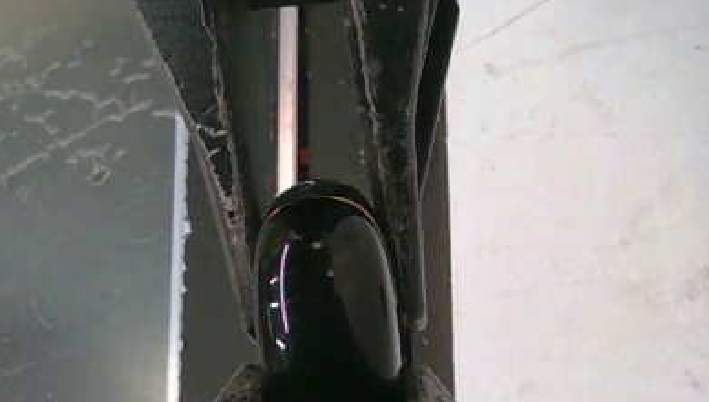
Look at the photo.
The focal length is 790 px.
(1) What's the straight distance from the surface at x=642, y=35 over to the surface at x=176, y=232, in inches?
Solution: 10.1in
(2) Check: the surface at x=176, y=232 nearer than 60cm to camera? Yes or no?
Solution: yes
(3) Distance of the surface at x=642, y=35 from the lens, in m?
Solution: 0.346m
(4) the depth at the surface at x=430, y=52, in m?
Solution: 0.150m
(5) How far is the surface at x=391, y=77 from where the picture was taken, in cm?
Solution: 13.2cm
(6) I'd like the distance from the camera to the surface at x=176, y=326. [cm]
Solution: 42.2cm
